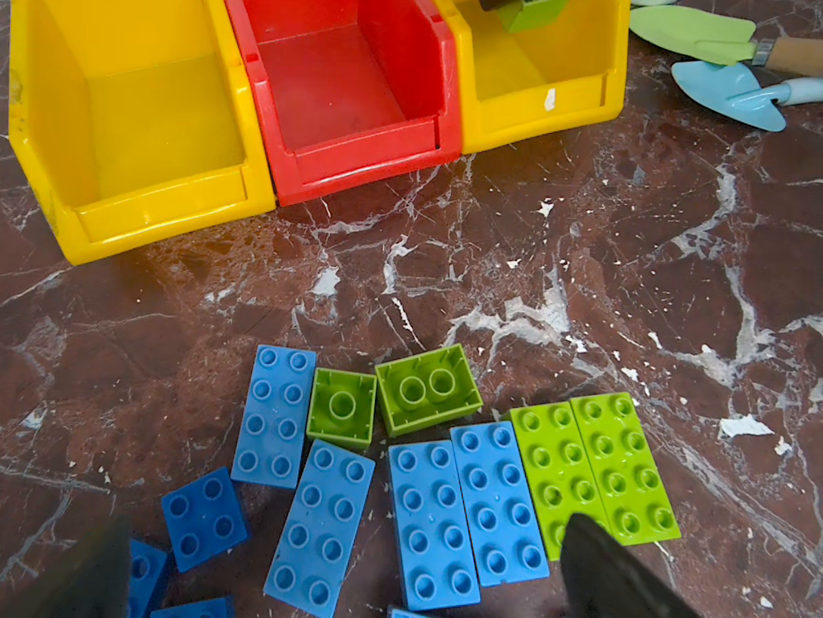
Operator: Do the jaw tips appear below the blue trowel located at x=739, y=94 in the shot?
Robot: Yes.
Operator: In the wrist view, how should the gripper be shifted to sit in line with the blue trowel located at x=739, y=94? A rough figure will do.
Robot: Right by 31 centimeters / up by 5 centimeters.
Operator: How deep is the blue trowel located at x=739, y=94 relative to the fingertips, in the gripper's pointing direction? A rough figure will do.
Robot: 32 centimeters.
